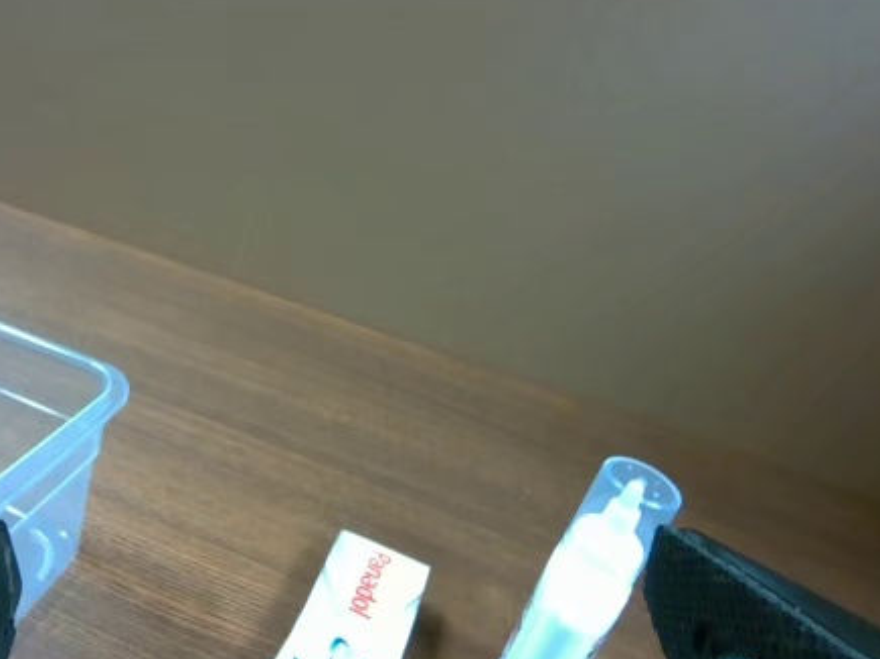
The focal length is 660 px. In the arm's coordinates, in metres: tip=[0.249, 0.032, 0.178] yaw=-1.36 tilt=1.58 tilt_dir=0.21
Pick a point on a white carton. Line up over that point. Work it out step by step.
White carton: at (348, 633)
Spot straight below the gripper: below the picture
Offset right in the picture ≈ 0.045 m
Offset up in the picture ≈ 0.133 m
Picture right, in the arm's axes = (cos(yaw), sin(yaw)) = (cos(-1.36), sin(-1.36)) = (0.209, -0.978)
Picture up, in the arm's axes = (-sin(yaw), cos(yaw)) = (0.978, 0.209)
Move = offset right * picture right + offset up * picture up = 0.045 * (0.209, -0.978) + 0.133 * (0.978, 0.209) = (0.139, -0.016) m
Target = tip + move = (0.249, 0.032) + (0.139, -0.016) = (0.388, 0.016) m
Distance to move = sqrt(0.139^2 + (-0.016)^2) = 0.140 m
Lined up to begin with (within 0.02 m)? 0.140 >= 0.02, so no
